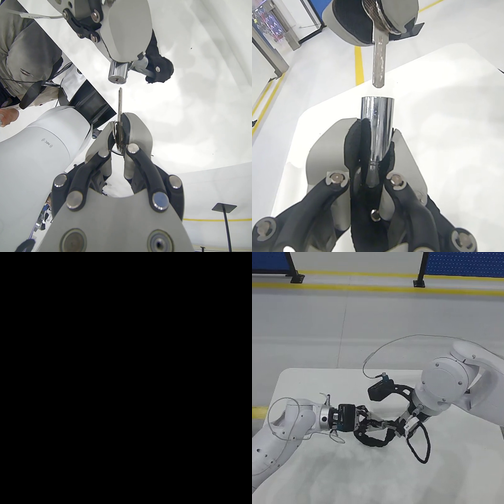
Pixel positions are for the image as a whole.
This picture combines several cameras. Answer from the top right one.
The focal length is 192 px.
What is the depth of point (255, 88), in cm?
311.0
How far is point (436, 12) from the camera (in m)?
2.321
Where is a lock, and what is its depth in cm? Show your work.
Position in the image: (377, 111)
Opposite edges: (374, 161), (378, 96)
Apparent span = sqrt((378 - 374)^2 + (161 - 96)^2) = 65 px
Real span ≈ 3.9 cm
Depth = focal length * real span / apparent span = 192 * 3.9 / 65 = 11.5 cm
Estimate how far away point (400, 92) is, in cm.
53.2
